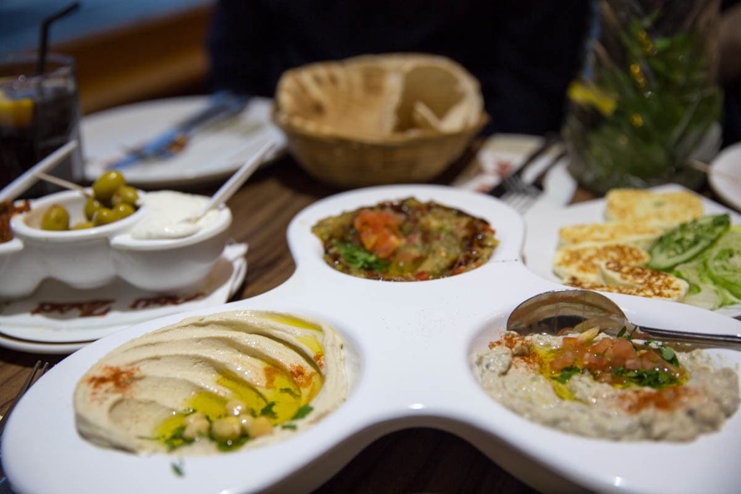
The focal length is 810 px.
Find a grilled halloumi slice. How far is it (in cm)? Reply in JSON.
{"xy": [611, 234], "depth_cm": 61.5}
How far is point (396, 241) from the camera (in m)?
0.59
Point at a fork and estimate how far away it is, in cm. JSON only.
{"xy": [523, 189], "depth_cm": 71.5}
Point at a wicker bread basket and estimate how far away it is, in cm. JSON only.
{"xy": [378, 118], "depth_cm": 80.5}
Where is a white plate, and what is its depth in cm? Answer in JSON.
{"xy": [195, 155], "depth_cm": 78.8}
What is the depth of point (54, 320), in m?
0.55
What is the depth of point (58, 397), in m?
0.45
